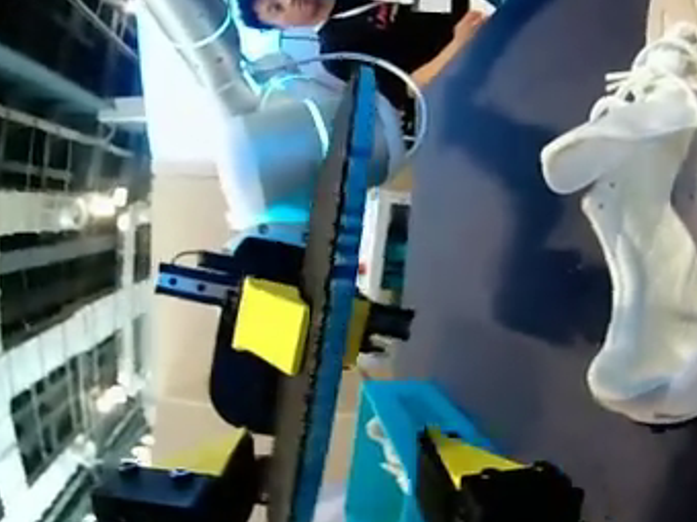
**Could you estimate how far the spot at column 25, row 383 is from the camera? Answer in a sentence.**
The camera depth at the spot at column 25, row 383 is 4.31 meters.

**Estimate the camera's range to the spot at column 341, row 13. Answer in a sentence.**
The spot at column 341, row 13 lies at roughly 1.26 meters from the camera.

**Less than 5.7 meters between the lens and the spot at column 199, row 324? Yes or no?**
Yes.

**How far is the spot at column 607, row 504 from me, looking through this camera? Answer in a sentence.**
The camera is separated from the spot at column 607, row 504 by 0.28 meters.

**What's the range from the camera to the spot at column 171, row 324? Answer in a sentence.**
The spot at column 171, row 324 has a depth from the camera of 2.58 meters.

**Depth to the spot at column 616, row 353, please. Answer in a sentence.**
The depth of the spot at column 616, row 353 is 0.21 meters.

